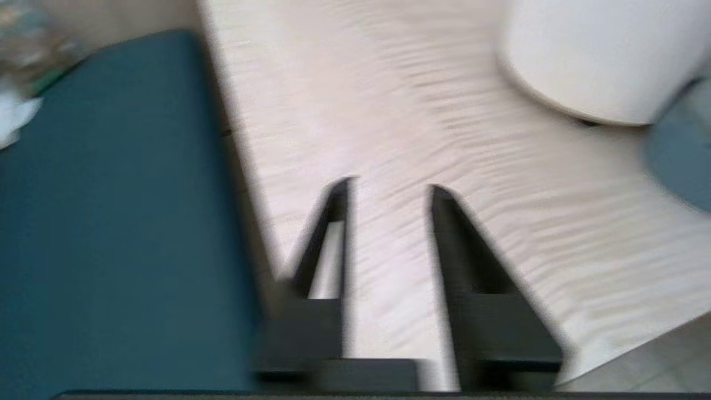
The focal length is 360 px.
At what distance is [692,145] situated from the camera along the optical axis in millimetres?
273

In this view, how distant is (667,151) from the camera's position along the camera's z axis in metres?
0.293

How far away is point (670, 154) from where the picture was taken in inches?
11.45

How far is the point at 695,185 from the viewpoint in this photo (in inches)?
10.93

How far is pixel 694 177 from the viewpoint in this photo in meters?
0.276
